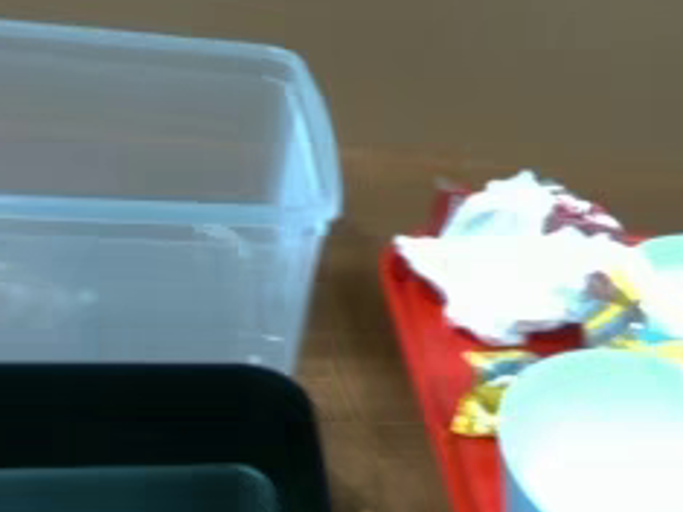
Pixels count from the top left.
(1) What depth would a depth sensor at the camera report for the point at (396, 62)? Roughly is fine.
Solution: 24 inches.
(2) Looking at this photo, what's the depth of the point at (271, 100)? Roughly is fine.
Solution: 19 inches.
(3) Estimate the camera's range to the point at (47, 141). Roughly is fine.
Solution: 19 inches.
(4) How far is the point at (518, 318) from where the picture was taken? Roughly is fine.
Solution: 17 inches.
